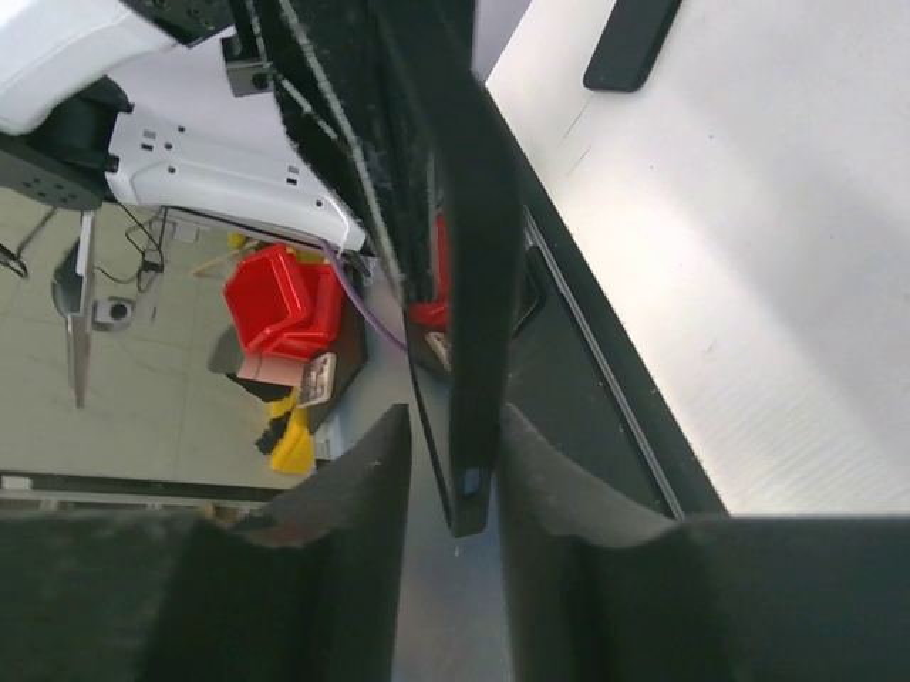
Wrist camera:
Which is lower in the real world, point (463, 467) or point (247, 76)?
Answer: point (463, 467)
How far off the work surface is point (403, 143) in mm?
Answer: 253 millimetres
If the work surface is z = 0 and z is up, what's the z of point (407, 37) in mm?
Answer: 269 millimetres
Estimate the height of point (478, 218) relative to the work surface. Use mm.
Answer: 260 millimetres
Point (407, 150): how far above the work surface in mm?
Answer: 252 millimetres
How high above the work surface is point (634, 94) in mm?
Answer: 0 millimetres
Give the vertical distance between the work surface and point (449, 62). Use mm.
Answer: 264 millimetres
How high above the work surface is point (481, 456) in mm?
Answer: 219 millimetres
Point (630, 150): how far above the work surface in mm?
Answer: 0 millimetres
